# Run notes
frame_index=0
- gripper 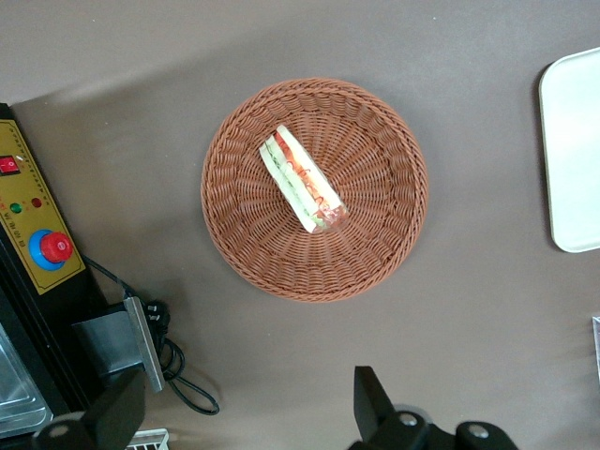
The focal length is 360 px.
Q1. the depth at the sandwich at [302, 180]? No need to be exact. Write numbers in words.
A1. forty-two centimetres

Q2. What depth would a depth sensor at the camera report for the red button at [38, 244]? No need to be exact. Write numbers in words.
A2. forty-eight centimetres

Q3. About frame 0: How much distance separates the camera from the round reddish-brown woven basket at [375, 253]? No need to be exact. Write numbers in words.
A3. fifty-one centimetres

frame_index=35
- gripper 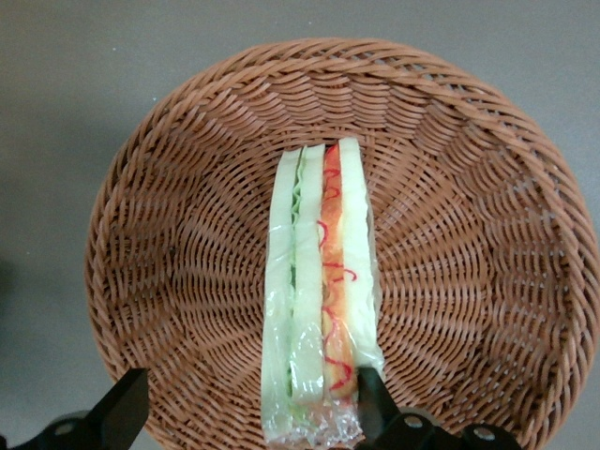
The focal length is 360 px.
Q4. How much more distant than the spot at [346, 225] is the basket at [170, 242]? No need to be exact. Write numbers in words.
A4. eight centimetres

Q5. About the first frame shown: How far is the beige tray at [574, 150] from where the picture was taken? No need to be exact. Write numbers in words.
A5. forty-eight centimetres

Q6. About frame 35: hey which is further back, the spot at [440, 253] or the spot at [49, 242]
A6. the spot at [49, 242]

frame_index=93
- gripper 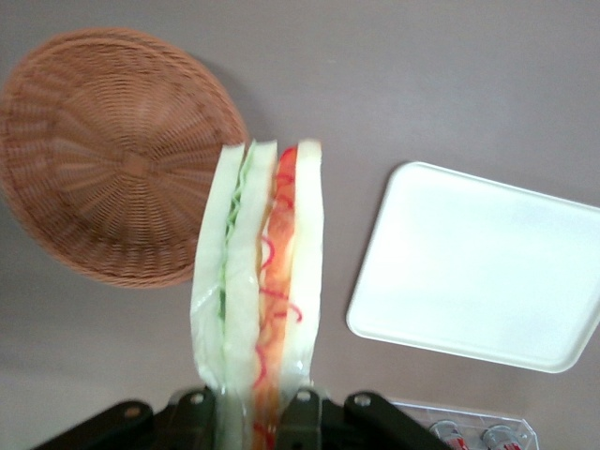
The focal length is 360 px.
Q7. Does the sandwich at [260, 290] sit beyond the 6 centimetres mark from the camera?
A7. yes

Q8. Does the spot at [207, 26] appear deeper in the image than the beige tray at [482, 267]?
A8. no

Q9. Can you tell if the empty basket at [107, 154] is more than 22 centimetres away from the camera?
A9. yes

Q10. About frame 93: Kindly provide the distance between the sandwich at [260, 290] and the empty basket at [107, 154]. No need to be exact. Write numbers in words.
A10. forty-one centimetres

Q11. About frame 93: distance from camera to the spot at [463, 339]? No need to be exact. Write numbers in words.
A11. fifty-five centimetres

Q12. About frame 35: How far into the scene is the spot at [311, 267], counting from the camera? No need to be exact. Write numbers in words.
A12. sixteen centimetres

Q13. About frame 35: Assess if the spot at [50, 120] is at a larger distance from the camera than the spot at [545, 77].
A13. yes

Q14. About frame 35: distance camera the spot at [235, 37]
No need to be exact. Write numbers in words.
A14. twenty-four centimetres

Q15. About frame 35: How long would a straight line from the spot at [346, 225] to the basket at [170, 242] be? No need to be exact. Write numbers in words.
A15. fourteen centimetres

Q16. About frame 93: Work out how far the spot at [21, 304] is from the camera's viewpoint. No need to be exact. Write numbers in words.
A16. fifty-two centimetres

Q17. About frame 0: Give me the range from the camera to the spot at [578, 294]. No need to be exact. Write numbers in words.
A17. fifty-four centimetres

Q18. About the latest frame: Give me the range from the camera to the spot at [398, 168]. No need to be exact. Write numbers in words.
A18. forty-seven centimetres

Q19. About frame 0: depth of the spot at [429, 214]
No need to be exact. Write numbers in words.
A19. fifty-two centimetres

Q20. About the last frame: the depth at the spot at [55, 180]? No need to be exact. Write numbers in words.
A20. forty-five centimetres

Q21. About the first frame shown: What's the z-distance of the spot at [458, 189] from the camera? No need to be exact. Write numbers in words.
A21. fifty-one centimetres

